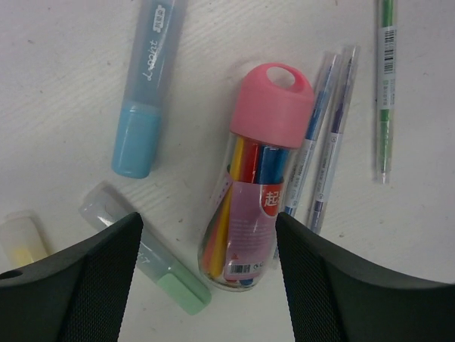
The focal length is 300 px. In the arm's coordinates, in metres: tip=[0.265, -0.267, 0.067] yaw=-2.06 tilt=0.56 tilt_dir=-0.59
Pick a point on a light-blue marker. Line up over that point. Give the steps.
Light-blue marker: at (160, 22)
Spot straight below the gripper: (203, 195)
Gap right in the image: about -0.022 m
Gap up in the image: about 0.104 m
Image right, in the arm's axes = (cos(yaw), sin(yaw)) = (cos(-2.06), sin(-2.06)) = (-0.470, -0.883)
Image up, in the arm's axes = (-sin(yaw), cos(yaw)) = (0.883, -0.470)
Move = gap right * image right + gap up * image up = -0.022 * (-0.470, -0.883) + 0.104 * (0.883, -0.470) = (0.102, -0.029) m
Goal = tip + move = (0.265, -0.267) + (0.102, -0.029) = (0.367, -0.296) m
Distance to move = sqrt(0.102^2 + (-0.029)^2) = 0.106 m
Lined up to begin with (within 0.02 m)? 0.106 >= 0.02, so no
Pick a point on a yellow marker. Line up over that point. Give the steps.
Yellow marker: at (218, 260)
Spot straight below the gripper: (203, 195)
Gap right in the image: about 0.007 m
Gap up in the image: about -0.029 m
Image right, in the arm's axes = (cos(yaw), sin(yaw)) = (cos(-2.06), sin(-2.06)) = (-0.470, -0.883)
Image up, in the arm's axes = (-sin(yaw), cos(yaw)) = (0.883, -0.470)
Move = gap right * image right + gap up * image up = 0.007 * (-0.470, -0.883) + (-0.029) * (0.883, -0.470) = (-0.029, 0.007) m
Goal = tip + move = (0.265, -0.267) + (-0.029, 0.007) = (0.236, -0.260) m
Distance to move = sqrt((-0.029)^2 + 0.007^2) = 0.030 m
Lined up to begin with (within 0.02 m)? 0.030 >= 0.02, so no
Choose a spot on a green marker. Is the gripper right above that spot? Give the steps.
Green marker: at (384, 76)
Spot straight below the gripper: (203, 195)
Gap right in the image: about 0.116 m
Gap up in the image: about 0.079 m
Image right, in the arm's axes = (cos(yaw), sin(yaw)) = (cos(-2.06), sin(-2.06)) = (-0.470, -0.883)
Image up, in the arm's axes = (-sin(yaw), cos(yaw)) = (0.883, -0.470)
Move = gap right * image right + gap up * image up = 0.116 * (-0.470, -0.883) + 0.079 * (0.883, -0.470) = (0.015, -0.140) m
Goal = tip + move = (0.265, -0.267) + (0.015, -0.140) = (0.280, -0.407) m
Distance to move = sqrt(0.015^2 + (-0.140)^2) = 0.141 m
Lined up (within 0.02 m)? 0.141 >= 0.02, so no
